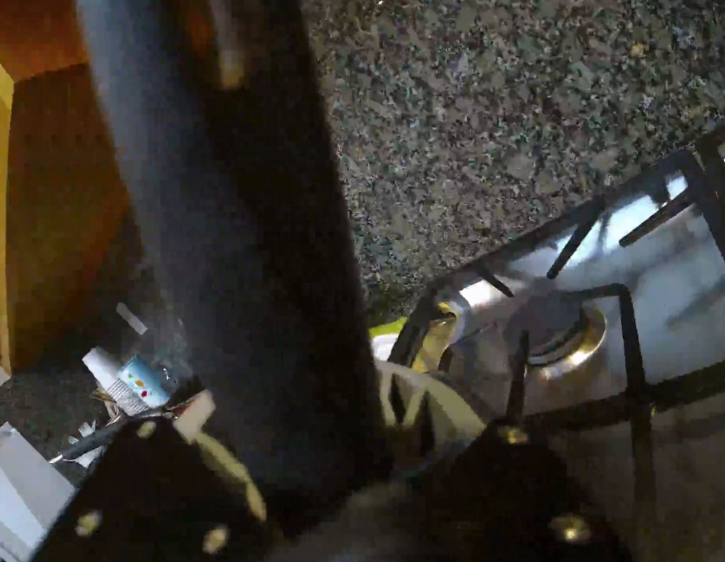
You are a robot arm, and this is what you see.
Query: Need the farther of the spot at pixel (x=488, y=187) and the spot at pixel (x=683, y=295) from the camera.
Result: spot at pixel (x=488, y=187)
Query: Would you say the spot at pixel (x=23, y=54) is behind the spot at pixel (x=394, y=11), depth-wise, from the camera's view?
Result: No.
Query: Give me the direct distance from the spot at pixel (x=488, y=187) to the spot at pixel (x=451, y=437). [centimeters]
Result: 43
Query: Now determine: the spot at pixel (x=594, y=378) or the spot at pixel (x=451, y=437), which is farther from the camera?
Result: spot at pixel (x=594, y=378)
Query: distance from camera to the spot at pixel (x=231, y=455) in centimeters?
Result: 7
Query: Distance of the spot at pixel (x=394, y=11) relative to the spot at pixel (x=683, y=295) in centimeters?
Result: 37
